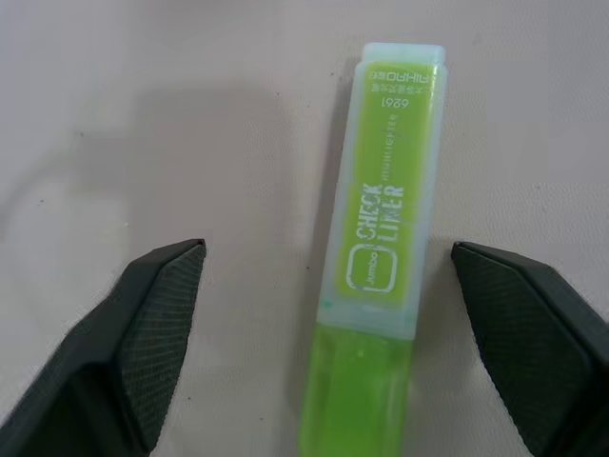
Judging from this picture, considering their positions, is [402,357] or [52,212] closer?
[402,357]

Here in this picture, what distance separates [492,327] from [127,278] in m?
0.08

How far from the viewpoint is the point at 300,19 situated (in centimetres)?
12.1

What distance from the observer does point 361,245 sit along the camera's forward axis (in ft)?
0.29

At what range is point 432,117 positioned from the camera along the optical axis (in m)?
0.09

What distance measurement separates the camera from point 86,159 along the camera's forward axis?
12.8 centimetres

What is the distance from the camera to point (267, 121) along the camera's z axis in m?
0.12

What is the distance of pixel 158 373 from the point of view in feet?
0.23

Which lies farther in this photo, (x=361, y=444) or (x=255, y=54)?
(x=255, y=54)

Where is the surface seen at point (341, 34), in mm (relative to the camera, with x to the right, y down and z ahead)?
(13, -62, 118)

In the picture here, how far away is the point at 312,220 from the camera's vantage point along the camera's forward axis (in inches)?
4.28

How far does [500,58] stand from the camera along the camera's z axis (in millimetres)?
107

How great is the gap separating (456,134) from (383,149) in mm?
29

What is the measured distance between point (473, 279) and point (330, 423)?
47mm

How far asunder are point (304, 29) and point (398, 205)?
0.07m

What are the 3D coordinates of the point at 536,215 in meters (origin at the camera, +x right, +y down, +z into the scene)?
(0.063, -0.004, 0.099)

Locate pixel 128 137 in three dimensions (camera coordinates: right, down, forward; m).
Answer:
(-0.058, -0.031, 0.126)

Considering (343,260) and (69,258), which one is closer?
(343,260)

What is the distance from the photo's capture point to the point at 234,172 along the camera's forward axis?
0.381 feet

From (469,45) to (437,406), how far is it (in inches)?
4.00

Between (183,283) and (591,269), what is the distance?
10.3 centimetres
